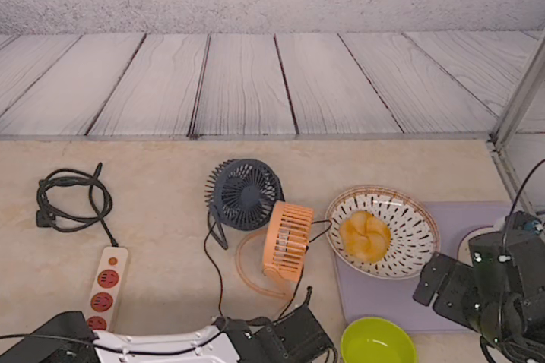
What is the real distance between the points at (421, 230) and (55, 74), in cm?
76.3
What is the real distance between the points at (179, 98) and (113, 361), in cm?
77.3
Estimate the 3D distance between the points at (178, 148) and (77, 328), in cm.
75.8
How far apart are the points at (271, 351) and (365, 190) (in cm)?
51.5
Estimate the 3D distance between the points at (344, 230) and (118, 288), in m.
0.415
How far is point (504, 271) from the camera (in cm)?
54.7
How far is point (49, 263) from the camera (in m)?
1.046
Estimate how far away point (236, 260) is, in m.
1.024
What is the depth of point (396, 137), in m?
1.259
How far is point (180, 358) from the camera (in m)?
0.557
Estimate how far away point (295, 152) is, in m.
1.217
